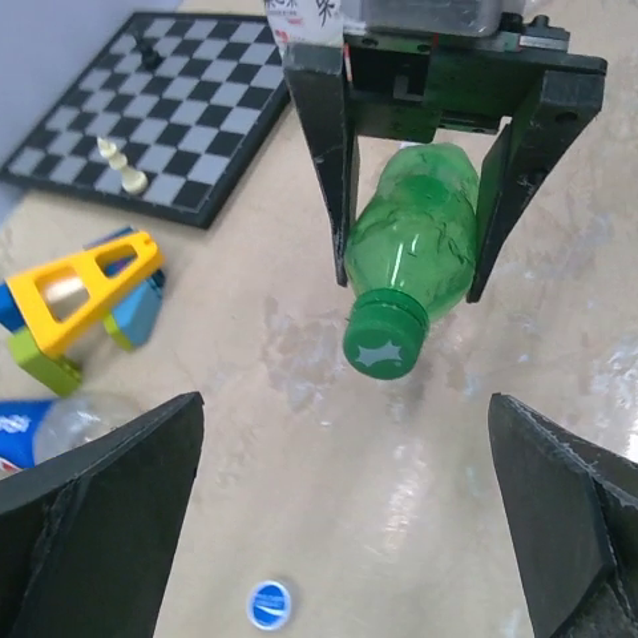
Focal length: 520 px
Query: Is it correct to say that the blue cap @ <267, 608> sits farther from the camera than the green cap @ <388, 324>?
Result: yes
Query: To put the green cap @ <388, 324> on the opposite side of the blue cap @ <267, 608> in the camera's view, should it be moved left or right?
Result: left
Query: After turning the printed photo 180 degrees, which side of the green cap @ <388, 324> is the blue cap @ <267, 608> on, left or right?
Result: right
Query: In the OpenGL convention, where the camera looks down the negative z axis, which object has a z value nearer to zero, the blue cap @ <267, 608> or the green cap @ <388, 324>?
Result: the green cap
